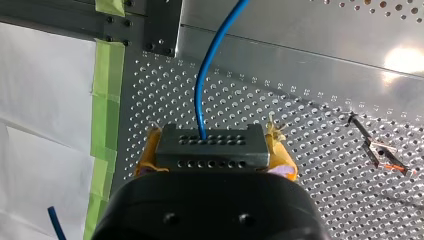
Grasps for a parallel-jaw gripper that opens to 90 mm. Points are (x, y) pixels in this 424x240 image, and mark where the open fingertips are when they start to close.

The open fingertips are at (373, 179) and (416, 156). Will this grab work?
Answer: No

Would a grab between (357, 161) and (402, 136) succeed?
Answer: Yes

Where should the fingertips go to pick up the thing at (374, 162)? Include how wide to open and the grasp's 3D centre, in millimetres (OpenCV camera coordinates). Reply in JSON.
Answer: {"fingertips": [[357, 163], [405, 139]], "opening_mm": 71, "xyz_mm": [243, 41, 429]}

